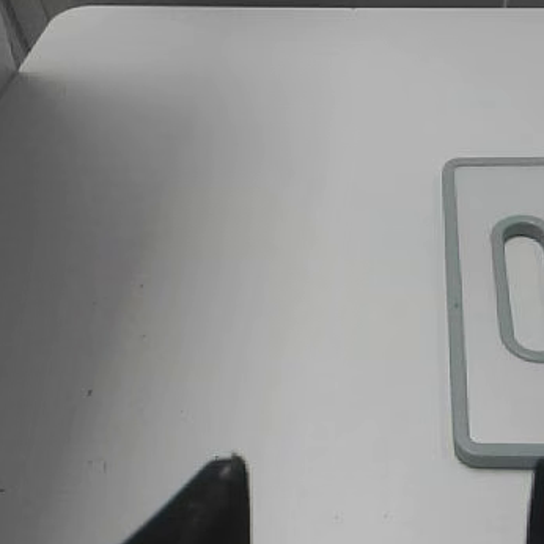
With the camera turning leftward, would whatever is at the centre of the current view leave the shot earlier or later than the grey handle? Later.
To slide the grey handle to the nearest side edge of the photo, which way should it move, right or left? Right.
